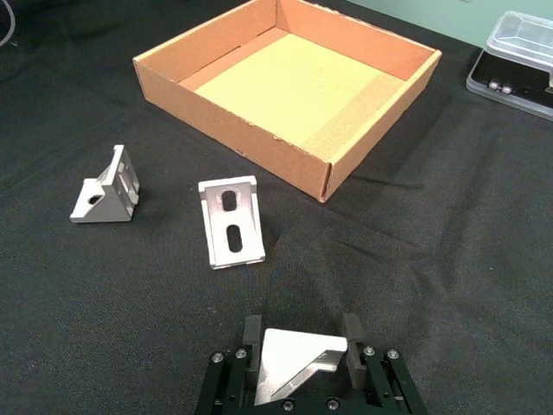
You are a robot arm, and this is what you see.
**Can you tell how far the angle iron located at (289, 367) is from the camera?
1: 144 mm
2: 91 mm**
1

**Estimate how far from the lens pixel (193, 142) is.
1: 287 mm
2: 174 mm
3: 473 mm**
1

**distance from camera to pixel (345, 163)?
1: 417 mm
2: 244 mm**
2

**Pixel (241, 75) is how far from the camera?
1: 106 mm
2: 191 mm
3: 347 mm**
3

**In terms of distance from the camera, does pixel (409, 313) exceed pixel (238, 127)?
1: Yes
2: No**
2

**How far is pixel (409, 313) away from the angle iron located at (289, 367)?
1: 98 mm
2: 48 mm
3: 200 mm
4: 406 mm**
1

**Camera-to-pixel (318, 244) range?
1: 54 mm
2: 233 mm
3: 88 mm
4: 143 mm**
2

